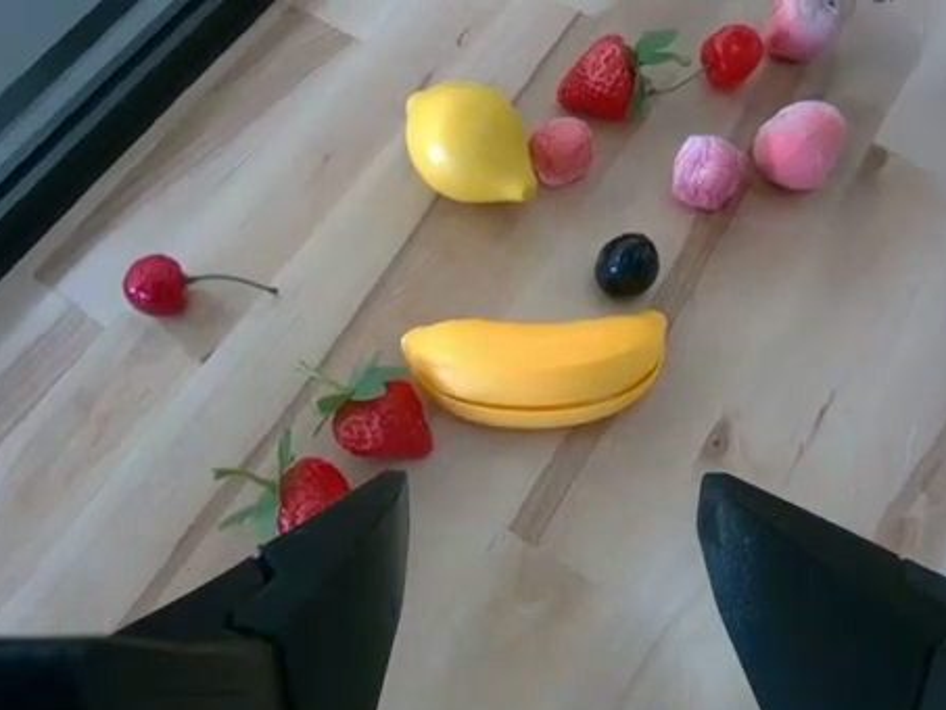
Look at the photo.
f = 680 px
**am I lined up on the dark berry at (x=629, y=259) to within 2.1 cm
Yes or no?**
no

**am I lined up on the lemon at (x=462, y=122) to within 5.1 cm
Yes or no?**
no

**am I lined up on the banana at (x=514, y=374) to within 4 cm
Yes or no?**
yes

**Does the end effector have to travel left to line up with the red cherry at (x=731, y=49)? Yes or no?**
no

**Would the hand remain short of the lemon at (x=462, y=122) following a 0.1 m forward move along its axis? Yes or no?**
yes

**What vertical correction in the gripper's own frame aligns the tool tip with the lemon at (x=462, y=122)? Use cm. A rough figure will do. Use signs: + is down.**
-6

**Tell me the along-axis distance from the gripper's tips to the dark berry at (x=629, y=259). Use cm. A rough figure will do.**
15

